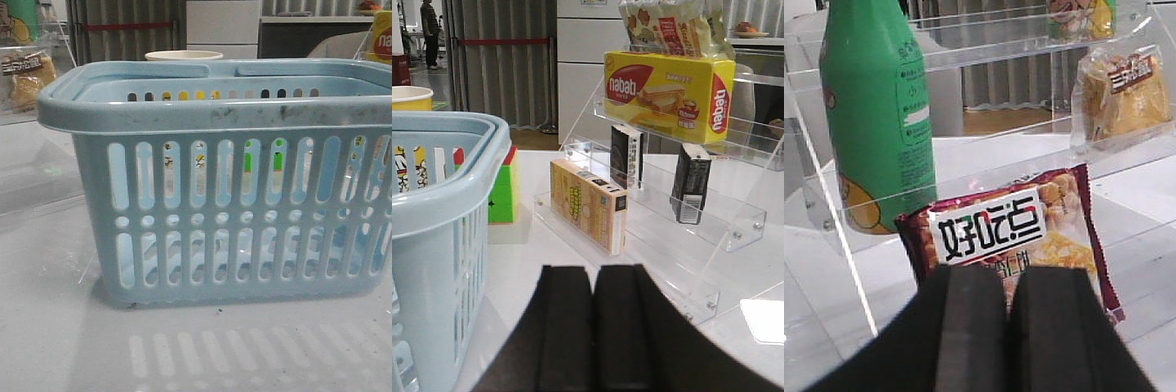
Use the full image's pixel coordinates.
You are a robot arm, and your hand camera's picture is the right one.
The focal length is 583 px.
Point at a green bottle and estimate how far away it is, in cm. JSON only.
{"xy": [874, 95], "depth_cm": 35.7}
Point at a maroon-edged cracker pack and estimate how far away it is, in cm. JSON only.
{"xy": [1011, 243], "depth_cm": 37.7}
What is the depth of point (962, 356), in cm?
8.4
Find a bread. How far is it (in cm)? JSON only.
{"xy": [1124, 95], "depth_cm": 48.5}
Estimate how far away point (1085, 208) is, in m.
0.419
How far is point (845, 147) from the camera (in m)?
0.374
